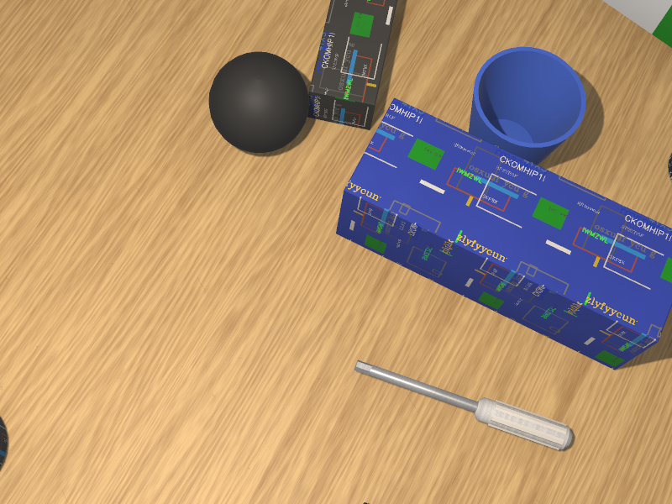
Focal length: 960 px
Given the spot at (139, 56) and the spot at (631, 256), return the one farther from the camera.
The spot at (139, 56).
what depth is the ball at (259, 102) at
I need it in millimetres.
604 mm.
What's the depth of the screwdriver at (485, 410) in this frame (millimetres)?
595 mm.
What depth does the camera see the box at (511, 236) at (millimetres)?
571 mm.
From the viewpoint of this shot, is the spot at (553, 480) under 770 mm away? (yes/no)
Yes.
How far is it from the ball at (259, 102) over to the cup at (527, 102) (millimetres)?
187 mm.
